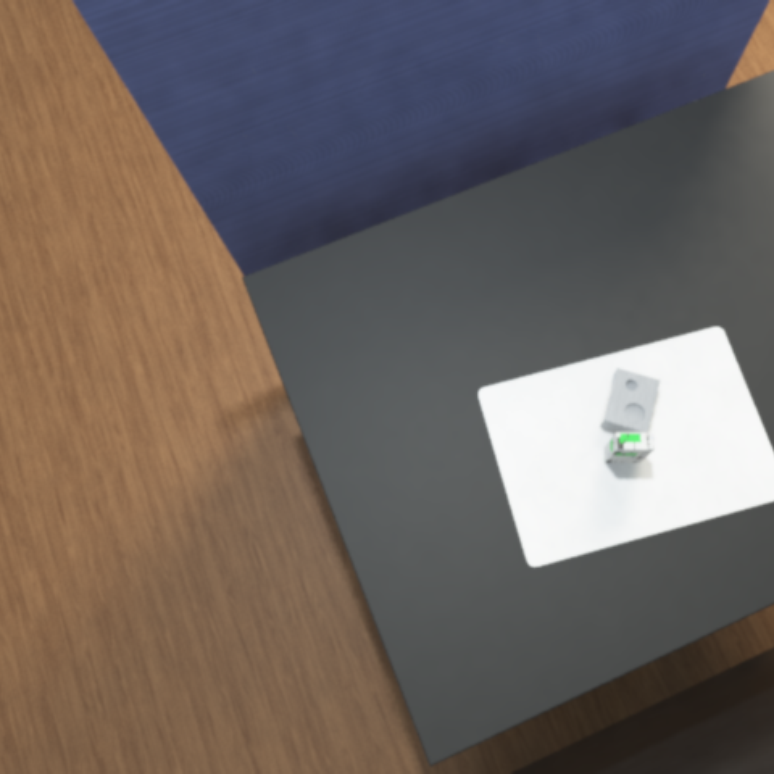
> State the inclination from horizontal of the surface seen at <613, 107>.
90 degrees
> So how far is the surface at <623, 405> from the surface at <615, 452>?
0.09 meters
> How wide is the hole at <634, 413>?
0.03 meters
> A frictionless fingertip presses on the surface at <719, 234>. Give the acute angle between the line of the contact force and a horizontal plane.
90 degrees
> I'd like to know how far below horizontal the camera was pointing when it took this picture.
72 degrees
